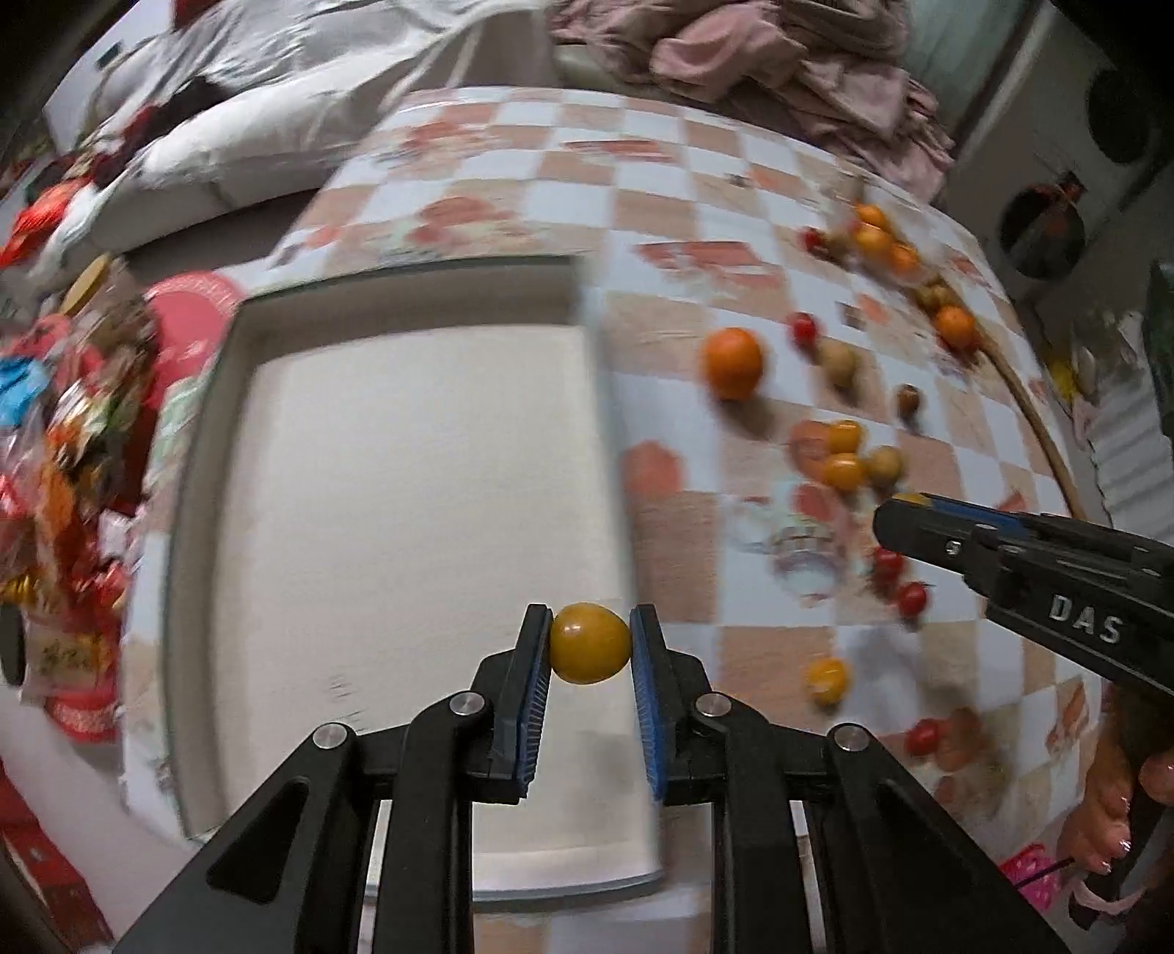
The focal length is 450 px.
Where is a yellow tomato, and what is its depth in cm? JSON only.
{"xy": [591, 642], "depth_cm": 11.1}
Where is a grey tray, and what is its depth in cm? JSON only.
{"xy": [412, 478], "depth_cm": 20.0}
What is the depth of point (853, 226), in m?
0.29
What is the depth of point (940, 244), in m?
0.28
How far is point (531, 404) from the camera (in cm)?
22.1
